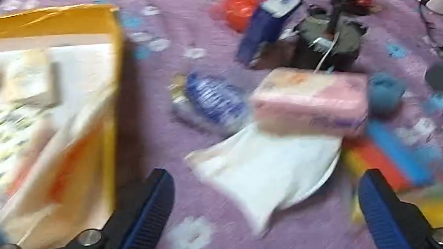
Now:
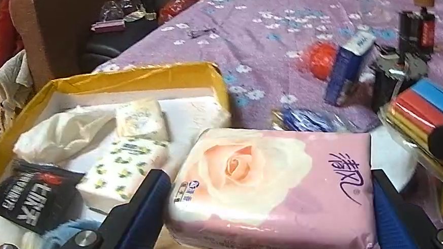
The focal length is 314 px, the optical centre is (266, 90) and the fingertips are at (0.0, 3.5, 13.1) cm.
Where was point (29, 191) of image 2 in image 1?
out of view
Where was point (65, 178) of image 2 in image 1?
out of view
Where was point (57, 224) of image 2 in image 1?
out of view
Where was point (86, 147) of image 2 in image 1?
out of view
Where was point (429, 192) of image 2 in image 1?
[342, 191]
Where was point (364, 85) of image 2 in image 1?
[284, 43]
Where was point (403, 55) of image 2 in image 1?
[334, 21]
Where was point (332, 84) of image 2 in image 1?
[247, 43]
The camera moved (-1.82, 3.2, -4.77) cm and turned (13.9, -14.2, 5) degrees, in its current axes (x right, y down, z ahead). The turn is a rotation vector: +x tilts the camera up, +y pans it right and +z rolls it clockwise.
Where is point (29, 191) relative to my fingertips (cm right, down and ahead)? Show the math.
Match in image 1: out of view, so can't triangulate
Depth by eye ~ 17.6 cm
Right of the camera ~ -17.8 cm
Down from the camera ~ 7.6 cm
From the fingertips = (right, down, depth) - fingertips = (-17.8, 7.6, 17.6) - (0.0, 3.5, 13.1) = (-17.8, 4.1, 4.5) cm
Is that point where the fingertips would close? no
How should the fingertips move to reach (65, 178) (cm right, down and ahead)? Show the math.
Match in image 1: out of view, so can't triangulate
Depth by eye ~ 21.6 cm
Right of the camera ~ -16.8 cm
Down from the camera ~ 7.4 cm
From the fingertips = (right, down, depth) - fingertips = (-16.8, 7.4, 21.6) - (0.0, 3.5, 13.1) = (-16.8, 3.9, 8.5) cm
Is that point where the fingertips would close? no
